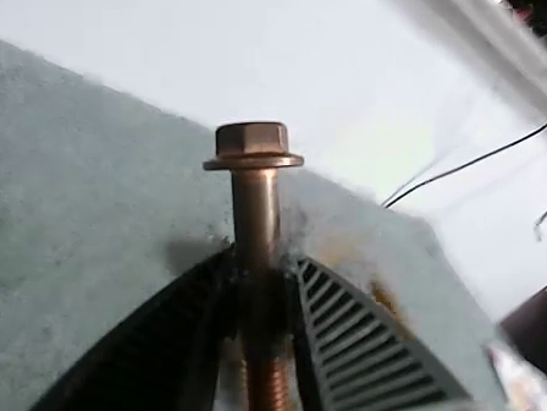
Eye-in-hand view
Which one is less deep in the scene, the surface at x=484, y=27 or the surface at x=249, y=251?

surface at x=249, y=251

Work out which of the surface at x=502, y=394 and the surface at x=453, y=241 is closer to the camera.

surface at x=502, y=394

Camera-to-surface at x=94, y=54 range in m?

0.430

